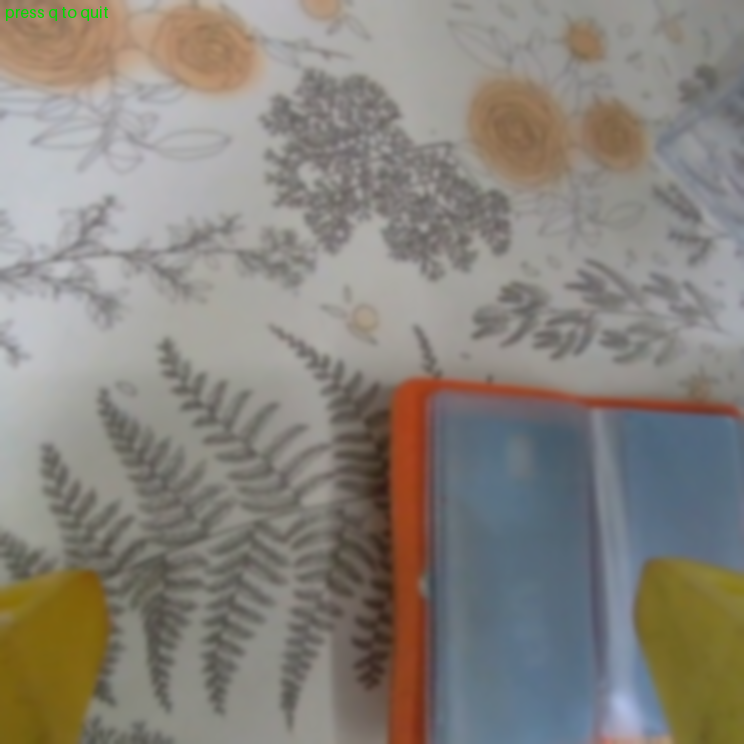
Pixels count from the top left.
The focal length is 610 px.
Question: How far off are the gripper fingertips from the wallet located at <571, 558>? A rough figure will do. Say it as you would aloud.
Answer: Nine centimetres

